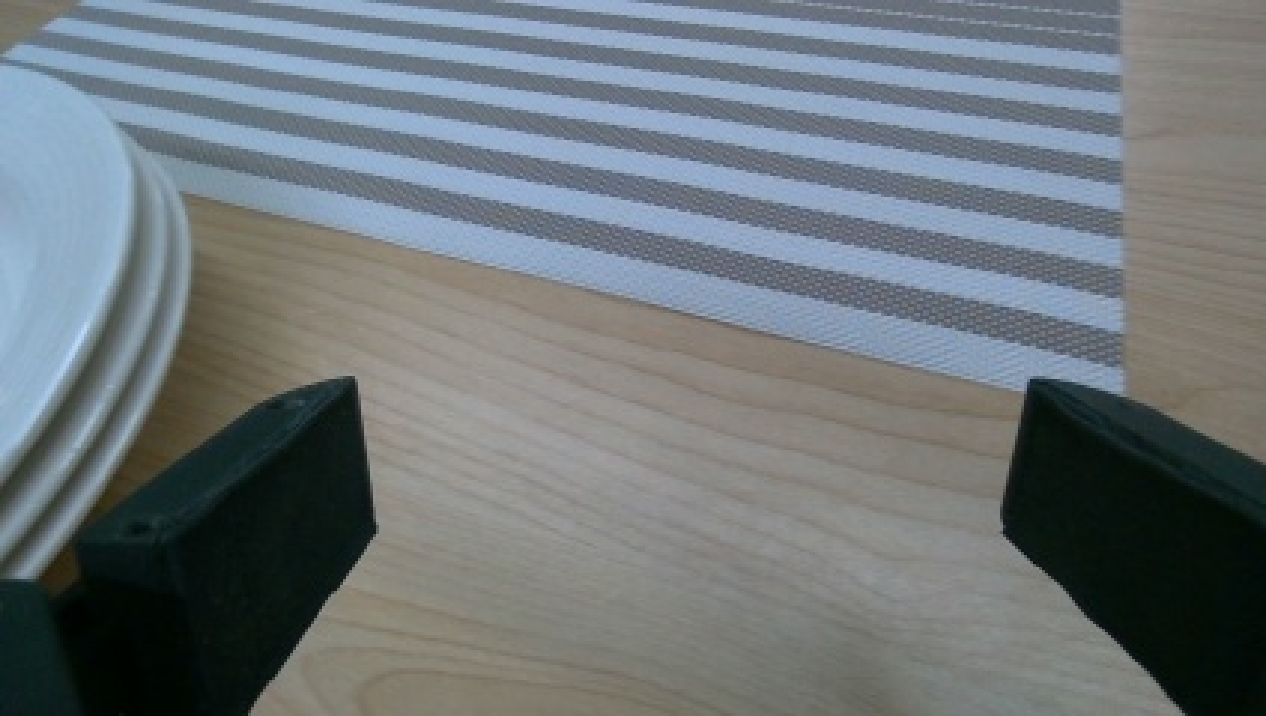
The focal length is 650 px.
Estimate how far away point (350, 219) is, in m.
0.21
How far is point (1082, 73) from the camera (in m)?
0.22
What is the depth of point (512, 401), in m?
0.17
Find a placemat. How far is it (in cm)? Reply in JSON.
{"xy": [819, 171], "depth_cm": 20.5}
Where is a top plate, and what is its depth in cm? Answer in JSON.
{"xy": [67, 174], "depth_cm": 16.0}
